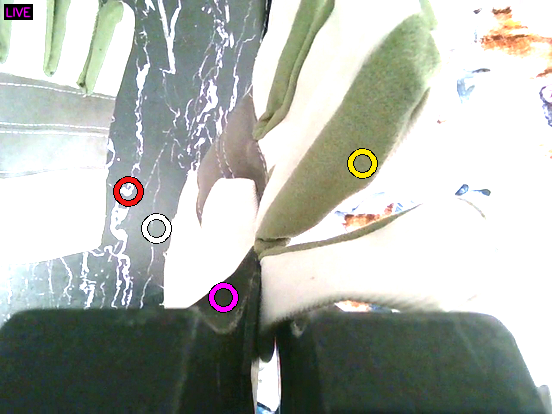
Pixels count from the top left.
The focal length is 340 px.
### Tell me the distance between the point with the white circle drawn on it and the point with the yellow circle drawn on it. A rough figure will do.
41 cm

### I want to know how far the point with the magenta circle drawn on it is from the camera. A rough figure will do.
9 cm

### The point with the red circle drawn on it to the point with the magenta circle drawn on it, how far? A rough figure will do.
35 cm

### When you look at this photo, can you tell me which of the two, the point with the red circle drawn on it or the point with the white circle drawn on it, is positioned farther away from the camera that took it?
The point with the white circle drawn on it

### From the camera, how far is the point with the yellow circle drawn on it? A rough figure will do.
10 cm

